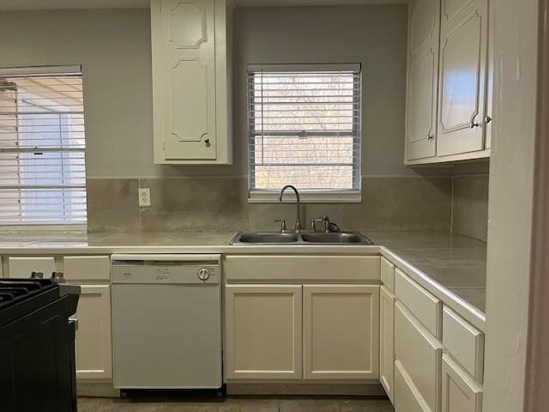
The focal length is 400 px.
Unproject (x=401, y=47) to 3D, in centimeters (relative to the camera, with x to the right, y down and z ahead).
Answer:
(82, -103, 260)

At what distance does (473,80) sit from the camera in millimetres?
1588

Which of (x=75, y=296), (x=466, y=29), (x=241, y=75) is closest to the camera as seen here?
(x=75, y=296)

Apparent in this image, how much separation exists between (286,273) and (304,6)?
1717 millimetres

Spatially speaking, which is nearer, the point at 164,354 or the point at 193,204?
the point at 164,354

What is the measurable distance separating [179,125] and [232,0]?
849mm

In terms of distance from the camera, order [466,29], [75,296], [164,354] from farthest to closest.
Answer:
[164,354] > [466,29] > [75,296]

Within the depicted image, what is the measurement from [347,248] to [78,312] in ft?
4.89

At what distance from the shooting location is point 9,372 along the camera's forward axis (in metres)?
0.78

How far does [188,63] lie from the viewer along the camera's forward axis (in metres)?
2.35

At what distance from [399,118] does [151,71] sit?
1.68 m

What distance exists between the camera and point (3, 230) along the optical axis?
9.23 feet

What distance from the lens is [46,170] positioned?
280cm

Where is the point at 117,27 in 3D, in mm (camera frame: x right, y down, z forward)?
(-1036, -1183, 2646)

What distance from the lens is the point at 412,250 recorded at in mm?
1970

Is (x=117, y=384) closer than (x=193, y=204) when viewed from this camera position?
Yes

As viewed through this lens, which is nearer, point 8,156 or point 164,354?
point 164,354

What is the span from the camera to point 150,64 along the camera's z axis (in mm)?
2654

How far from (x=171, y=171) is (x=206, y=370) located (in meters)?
1.29

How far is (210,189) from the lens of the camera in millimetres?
2697

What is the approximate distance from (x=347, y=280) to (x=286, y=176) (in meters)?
0.91

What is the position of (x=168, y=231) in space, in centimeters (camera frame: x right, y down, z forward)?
(-72, 17, 271)

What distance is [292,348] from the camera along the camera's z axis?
216 centimetres
